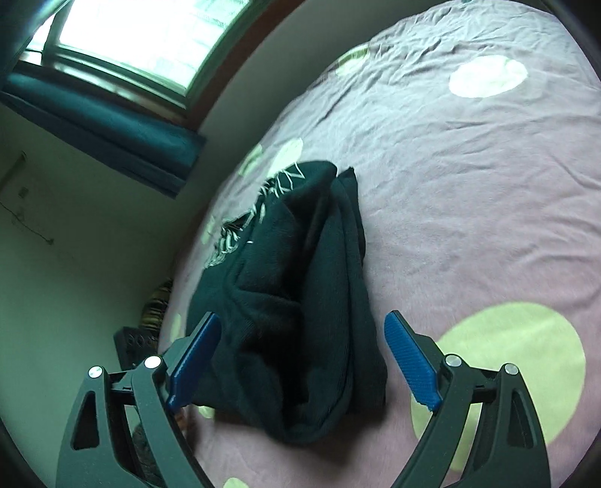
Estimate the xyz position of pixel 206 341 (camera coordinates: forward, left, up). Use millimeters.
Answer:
(94, 45, -42)

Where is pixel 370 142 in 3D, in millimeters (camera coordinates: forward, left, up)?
(240, -79, 128)

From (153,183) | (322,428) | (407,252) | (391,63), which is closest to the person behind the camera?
(322,428)

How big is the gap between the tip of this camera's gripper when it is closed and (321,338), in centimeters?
2.1

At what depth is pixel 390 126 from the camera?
8.73 inches

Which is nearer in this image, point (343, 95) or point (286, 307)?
point (286, 307)

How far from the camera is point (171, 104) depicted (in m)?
0.626

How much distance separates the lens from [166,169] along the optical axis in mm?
654

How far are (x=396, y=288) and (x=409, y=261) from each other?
0.83 inches

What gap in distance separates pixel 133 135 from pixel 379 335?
875 mm

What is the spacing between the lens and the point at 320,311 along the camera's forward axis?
0.142 m

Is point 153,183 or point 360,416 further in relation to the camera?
point 153,183

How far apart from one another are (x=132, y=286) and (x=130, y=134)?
2.619 feet

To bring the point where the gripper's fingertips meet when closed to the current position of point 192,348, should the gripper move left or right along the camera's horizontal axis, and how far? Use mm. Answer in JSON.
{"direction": "left", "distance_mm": 46}

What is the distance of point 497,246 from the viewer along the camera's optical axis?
0.331ft

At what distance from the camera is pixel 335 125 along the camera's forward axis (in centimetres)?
31.9

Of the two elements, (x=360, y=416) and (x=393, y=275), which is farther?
(x=393, y=275)

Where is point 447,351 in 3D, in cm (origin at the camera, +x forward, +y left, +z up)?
(10.3, -8.3, -5.7)

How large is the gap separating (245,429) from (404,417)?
7.71 inches

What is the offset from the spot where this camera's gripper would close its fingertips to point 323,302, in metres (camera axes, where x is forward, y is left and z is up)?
(0.014, -0.012, 0.004)

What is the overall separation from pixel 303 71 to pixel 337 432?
732mm

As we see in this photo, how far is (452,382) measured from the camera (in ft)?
0.181

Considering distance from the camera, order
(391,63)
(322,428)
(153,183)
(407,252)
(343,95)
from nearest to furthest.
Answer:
(322,428)
(407,252)
(391,63)
(343,95)
(153,183)

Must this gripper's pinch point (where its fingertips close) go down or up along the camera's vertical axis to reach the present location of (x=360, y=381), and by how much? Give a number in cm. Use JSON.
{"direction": "down", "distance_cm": 4.0}

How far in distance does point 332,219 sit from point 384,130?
14.6cm

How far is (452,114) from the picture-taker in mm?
156

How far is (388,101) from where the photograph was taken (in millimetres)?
240
